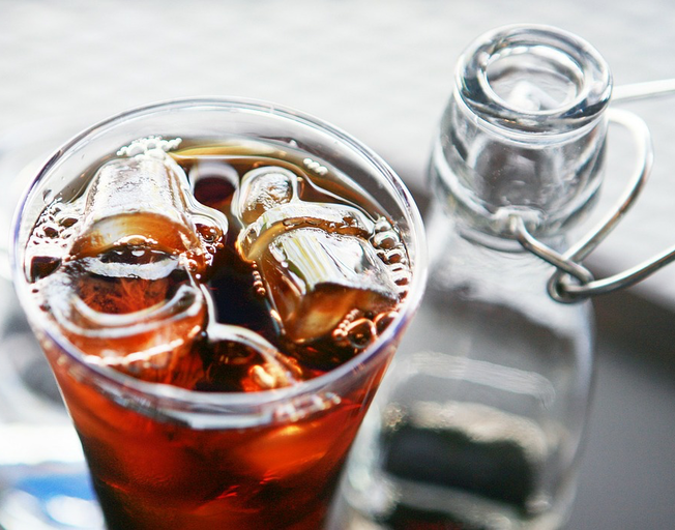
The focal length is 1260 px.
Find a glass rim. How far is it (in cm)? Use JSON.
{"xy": [230, 398], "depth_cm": 22.4}
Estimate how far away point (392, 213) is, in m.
0.27
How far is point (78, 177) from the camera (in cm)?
27.5
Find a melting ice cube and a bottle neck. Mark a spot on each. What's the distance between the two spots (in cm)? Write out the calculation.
Melting ice cube: pixel (310, 257), depth ~ 26.0 cm
Bottle neck: pixel (523, 131), depth ~ 27.1 cm
Gap across the image ~ 5.3 cm
Depth gap = 27.1 - 26.0 = 1.1 cm
Straight-line distance = sqrt(gap across the image**2 + depth gap**2) = sqrt(5.3**2 + 1.1**2) = 5.4 cm
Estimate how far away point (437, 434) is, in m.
0.34
